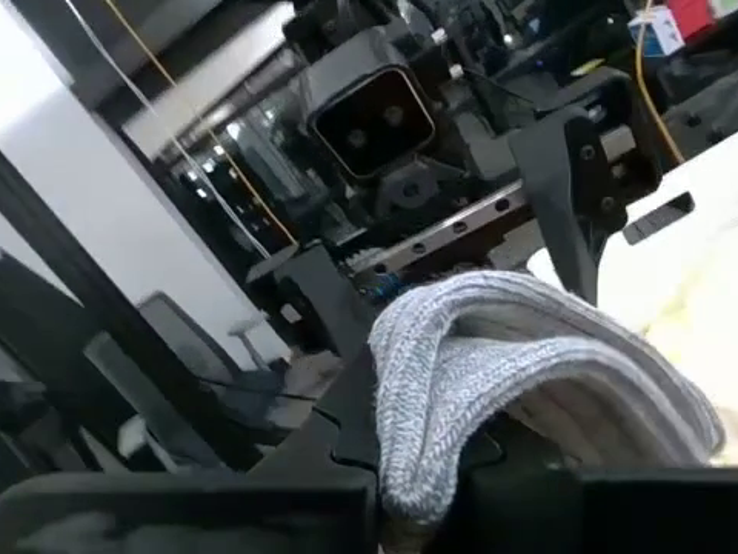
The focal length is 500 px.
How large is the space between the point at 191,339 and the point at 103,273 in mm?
1968

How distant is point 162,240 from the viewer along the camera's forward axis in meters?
3.491

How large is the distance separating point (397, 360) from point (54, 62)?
4139 mm

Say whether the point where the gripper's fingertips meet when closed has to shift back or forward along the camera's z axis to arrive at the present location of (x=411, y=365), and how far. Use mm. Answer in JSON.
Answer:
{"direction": "back", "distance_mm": 29}

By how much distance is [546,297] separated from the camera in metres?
0.096

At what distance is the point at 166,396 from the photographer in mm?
611

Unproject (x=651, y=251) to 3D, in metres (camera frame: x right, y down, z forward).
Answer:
(0.314, -0.028, 0.568)

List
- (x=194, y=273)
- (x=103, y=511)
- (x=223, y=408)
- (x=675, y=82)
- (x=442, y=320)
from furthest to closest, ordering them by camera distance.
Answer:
1. (x=194, y=273)
2. (x=675, y=82)
3. (x=223, y=408)
4. (x=442, y=320)
5. (x=103, y=511)

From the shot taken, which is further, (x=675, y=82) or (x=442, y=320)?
(x=675, y=82)

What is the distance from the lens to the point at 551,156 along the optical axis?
0.188 meters

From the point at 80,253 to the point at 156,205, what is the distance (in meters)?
3.170

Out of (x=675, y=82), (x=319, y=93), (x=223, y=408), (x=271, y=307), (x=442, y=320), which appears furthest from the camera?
(x=675, y=82)

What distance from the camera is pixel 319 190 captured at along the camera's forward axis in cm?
369.5

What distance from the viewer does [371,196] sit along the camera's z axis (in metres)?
0.232

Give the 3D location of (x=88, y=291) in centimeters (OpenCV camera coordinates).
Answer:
(-33.0, 1.7, 56.8)

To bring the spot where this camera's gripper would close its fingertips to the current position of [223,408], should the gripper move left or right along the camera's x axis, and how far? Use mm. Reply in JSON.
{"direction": "left", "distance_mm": 193}

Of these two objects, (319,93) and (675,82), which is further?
(675,82)

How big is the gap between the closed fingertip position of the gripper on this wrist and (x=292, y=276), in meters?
0.119

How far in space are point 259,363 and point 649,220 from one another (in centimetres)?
221.7

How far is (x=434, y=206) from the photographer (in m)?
0.229

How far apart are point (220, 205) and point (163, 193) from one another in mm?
409

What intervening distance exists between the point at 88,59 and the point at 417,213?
3.876m

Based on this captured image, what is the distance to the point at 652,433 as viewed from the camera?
95mm

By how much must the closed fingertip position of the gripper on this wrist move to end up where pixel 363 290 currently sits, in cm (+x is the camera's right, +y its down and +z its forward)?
(-0.8, -1.2, 12.5)

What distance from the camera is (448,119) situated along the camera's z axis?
22.3 centimetres

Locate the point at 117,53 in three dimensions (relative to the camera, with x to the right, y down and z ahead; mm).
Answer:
(-1697, -1510, 3255)
